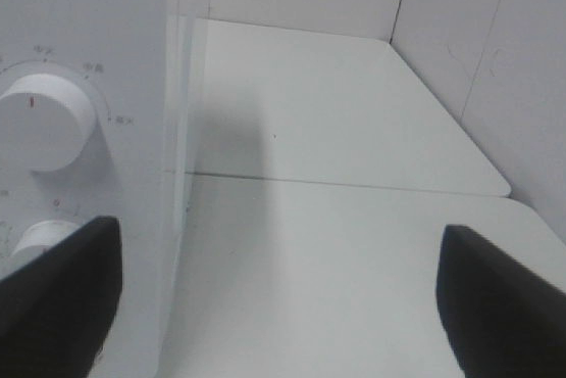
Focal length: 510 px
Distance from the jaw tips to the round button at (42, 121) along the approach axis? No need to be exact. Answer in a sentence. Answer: Moving straight along its axis, the tool tip reaches the level of the round button at (42, 121) after 8 cm.
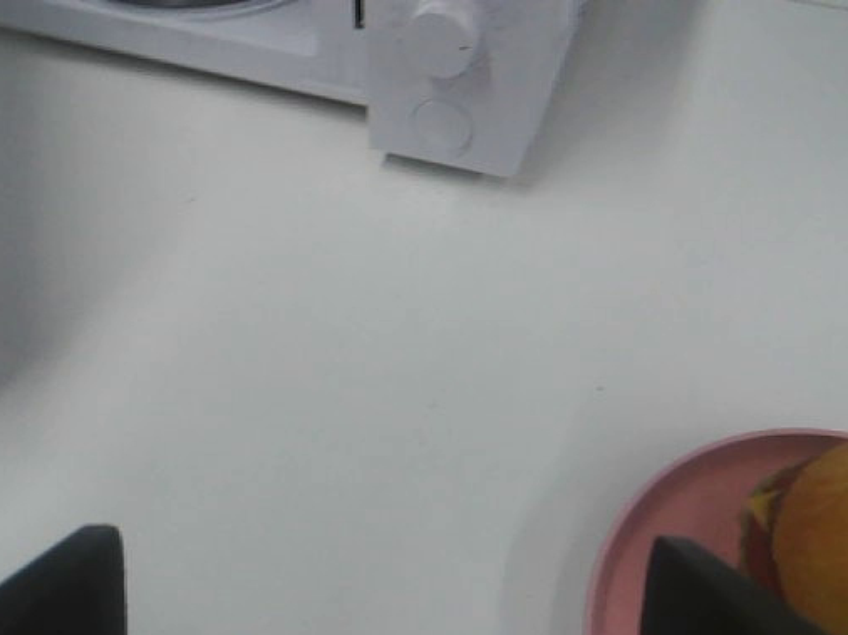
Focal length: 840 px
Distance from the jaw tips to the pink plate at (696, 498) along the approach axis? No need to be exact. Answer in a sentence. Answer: Moving straight along its axis, the tool tip reaches the level of the pink plate at (696, 498) after 21 cm.
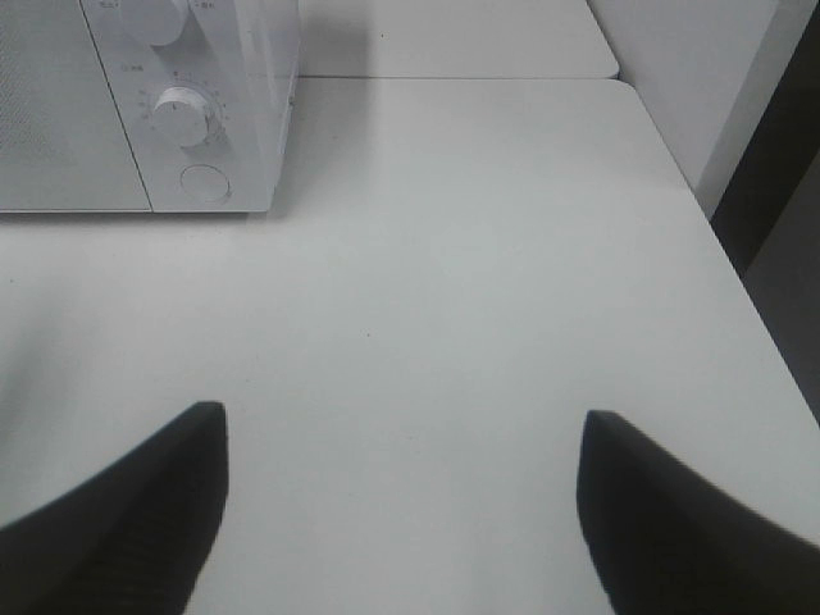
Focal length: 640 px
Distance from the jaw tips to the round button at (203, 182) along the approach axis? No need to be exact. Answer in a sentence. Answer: Moving straight along its axis, the tool tip reaches the level of the round button at (203, 182) after 38 cm.
